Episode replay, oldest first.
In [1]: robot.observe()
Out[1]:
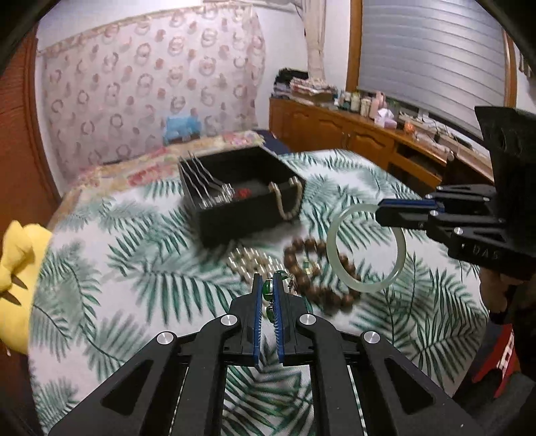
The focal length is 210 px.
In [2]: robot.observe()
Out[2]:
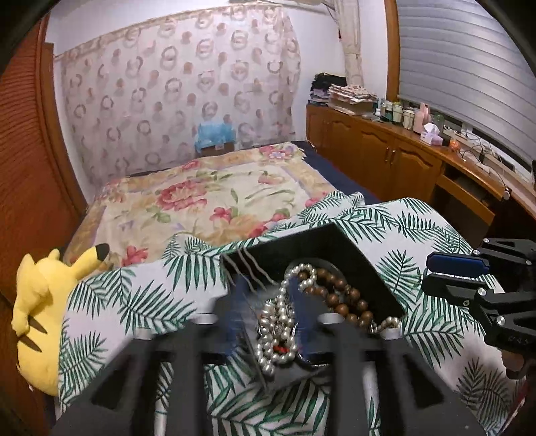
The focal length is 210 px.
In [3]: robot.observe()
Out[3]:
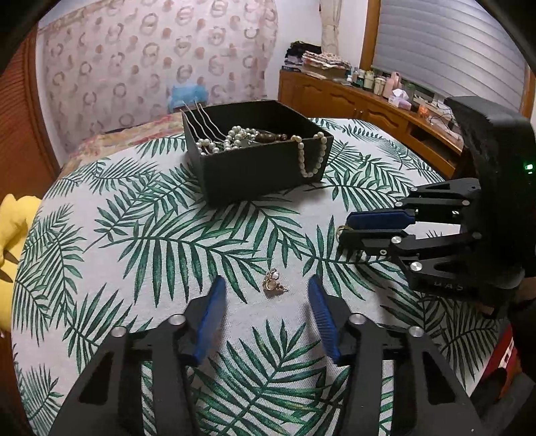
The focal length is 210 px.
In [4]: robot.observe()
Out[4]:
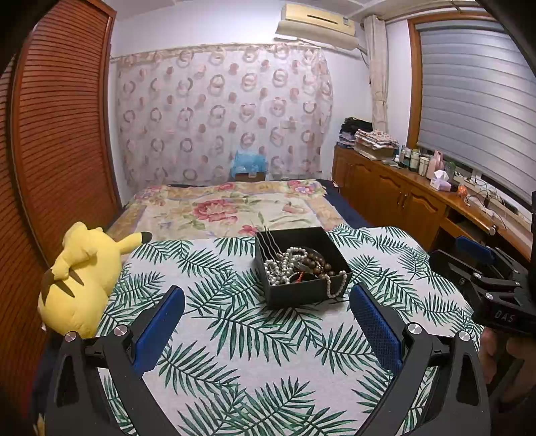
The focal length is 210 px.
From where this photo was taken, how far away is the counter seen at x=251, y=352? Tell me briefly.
Estimated at 9.1 in.
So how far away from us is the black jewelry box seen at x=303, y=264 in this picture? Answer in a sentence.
It's roughly 13.4 in from the lens.
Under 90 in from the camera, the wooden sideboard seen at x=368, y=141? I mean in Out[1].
Yes
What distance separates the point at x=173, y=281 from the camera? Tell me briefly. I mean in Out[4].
Maybe 12.9 in.
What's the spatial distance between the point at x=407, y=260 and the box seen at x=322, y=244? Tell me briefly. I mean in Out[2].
Around 5.5 in, point to point.
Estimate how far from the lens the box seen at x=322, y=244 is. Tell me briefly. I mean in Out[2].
Roughly 8.9 in from the viewpoint.
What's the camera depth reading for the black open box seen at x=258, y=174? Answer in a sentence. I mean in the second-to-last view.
I'd estimate 6.9 in.
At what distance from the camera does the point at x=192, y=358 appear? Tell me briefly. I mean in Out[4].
Approximately 8.5 in.
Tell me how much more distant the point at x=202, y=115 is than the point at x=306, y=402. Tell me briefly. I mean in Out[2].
Around 59.3 in deeper.
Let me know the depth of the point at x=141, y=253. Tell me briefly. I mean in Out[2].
About 24.7 in.
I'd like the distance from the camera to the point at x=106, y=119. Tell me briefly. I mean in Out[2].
Close to 48.6 in.
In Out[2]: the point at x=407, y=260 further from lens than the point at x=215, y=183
No
